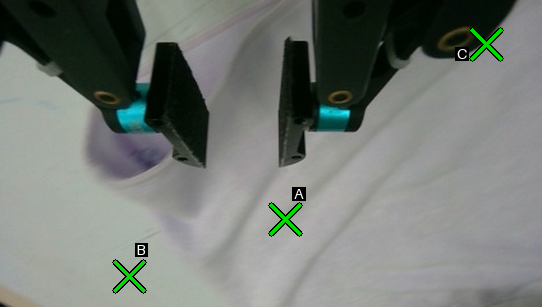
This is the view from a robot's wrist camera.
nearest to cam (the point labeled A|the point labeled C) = The point labeled C.
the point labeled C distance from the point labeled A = 6.5 inches.
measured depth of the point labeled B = 10.2 inches.
